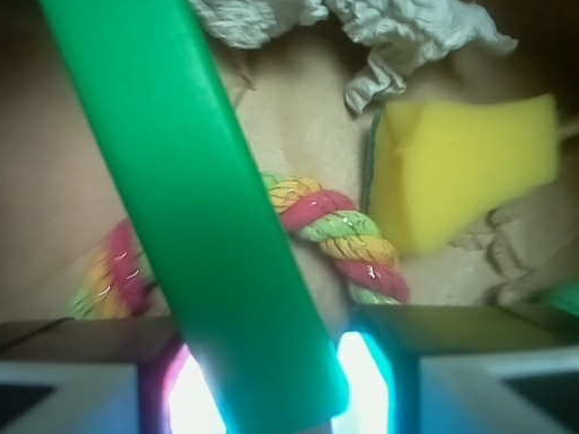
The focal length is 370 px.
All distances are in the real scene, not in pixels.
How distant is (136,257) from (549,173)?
12.4 centimetres

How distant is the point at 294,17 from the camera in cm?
11.1

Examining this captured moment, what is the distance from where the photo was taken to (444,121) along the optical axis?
0.105m

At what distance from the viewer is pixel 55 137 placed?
0.392ft

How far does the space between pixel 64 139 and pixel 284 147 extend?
0.077 m

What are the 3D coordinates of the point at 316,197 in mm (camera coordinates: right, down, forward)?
(8, -6, 109)

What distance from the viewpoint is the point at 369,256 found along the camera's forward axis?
0.110 meters

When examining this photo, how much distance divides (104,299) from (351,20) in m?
0.109

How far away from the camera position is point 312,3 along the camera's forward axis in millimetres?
106

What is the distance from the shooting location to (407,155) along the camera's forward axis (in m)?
0.104

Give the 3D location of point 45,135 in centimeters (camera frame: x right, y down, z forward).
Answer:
(-8.4, -2.8, 11.9)

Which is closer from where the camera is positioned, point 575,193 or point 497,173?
point 497,173

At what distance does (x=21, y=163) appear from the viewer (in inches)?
4.61

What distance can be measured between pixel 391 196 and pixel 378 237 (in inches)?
0.49

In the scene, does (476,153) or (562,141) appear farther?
(562,141)

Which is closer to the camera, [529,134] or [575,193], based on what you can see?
[529,134]

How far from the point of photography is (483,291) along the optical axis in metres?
0.135

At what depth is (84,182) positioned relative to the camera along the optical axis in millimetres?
121

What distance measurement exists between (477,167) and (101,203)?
0.389 ft

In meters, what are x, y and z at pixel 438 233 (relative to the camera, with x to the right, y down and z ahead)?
(0.042, 0.005, 0.108)

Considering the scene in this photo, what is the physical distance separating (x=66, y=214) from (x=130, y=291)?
4.3 cm
